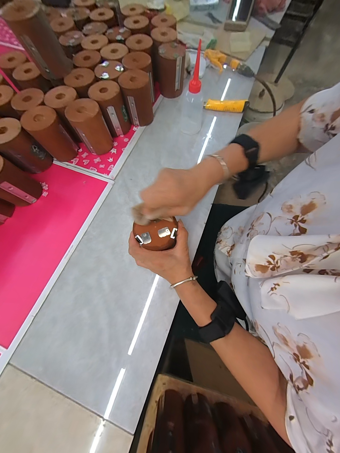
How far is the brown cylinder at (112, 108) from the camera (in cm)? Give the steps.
Edges: (97, 81), (127, 132)
True size ≈ 16.6 cm
Size in the image = √((127 − 97)² + (132 − 81)²) = 59 px
Focal length ≈ 150 px
Distance = focal length × true size / size in the image = 150 × 16.6 / 59 = 42.2 cm
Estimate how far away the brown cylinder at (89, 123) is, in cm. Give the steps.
Edges: (77, 99), (104, 154)
True size ≈ 16.2 cm
Size in the image = √((104 − 77)² + (154 − 99)²) = 61 px
Distance = focal length × true size / size in the image = 150 × 16.2 / 61 = 39.8 cm
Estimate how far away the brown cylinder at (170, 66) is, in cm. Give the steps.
Edges: (171, 42), (171, 98)
True size ≈ 17.6 cm
Size in the image = 98 − 42 = 56 px
Distance = focal length × true size / size in the image = 150 × 17.6 / 56 = 47.1 cm
